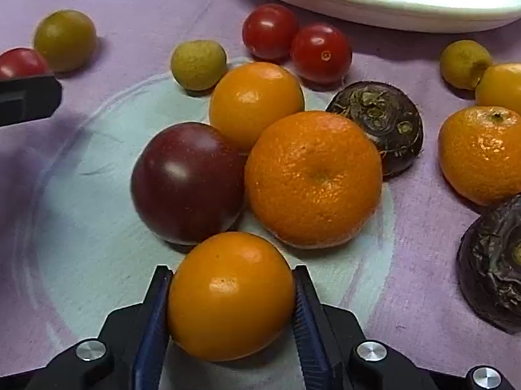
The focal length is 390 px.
Query: Does the orange fruit seen at 313,171 have a width larger than 11 centimetres? (yes/no)
Result: No.
Query: Tell me the distance from the viewpoint to the wrinkled dark fruit seen at 512,274.
Result: 10 centimetres.
Query: I want to know how far the red tomato seen at 271,27 is from the camera.
Result: 18 centimetres.
